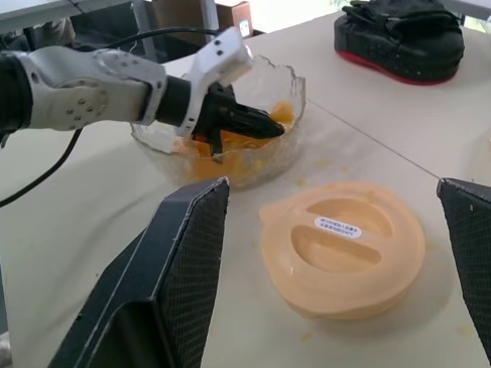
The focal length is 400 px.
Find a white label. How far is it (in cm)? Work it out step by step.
Location: (332, 225)
Opposite edges: (315, 220), (361, 234)
Span in pixels = √((361 − 315)² + (234 − 220)²) = 48 px
Real span ≈ 3.9 cm
Depth = focal length × real span ÷ span in pixels = 400 × 3.9 ÷ 48 = 32.5 cm
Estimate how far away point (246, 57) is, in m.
0.343
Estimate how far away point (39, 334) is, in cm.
29.4
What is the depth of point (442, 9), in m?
0.568
